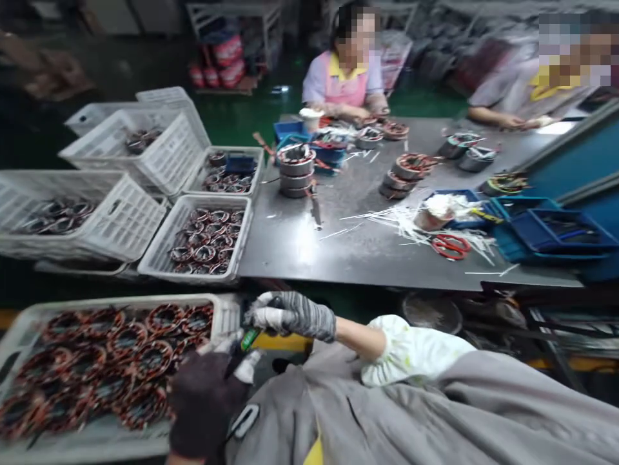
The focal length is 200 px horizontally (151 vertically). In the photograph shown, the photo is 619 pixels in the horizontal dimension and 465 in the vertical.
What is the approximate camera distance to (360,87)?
1180 millimetres

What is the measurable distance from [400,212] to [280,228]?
46.6cm

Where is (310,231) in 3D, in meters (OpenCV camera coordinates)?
(-0.001, -0.003, 0.699)

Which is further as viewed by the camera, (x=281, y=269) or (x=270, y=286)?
(x=270, y=286)

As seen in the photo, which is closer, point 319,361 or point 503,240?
point 319,361

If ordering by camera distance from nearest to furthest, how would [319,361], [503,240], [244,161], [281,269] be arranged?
1. [319,361]
2. [281,269]
3. [503,240]
4. [244,161]

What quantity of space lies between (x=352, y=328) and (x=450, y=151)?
1112mm

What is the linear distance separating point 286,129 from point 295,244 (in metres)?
0.776

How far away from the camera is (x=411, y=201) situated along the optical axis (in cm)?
87.7

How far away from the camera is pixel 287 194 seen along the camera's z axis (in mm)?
761

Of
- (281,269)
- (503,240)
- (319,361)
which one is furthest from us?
(503,240)

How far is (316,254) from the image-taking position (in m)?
0.657

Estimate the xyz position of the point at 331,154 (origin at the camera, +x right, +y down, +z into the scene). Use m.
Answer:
(0.075, -0.371, 0.749)

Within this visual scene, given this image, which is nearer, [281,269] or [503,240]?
[281,269]

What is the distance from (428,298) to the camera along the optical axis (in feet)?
4.037

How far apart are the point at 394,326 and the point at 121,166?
4.478 feet

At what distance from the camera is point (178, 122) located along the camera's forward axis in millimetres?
1059

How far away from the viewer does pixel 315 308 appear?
296 mm

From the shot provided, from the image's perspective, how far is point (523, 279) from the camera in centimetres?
73.3

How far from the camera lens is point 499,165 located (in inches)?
42.81

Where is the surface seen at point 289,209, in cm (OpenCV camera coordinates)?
(-7.6, -11.0, 74.5)

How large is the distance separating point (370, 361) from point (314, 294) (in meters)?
0.894

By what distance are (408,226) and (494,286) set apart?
0.669m
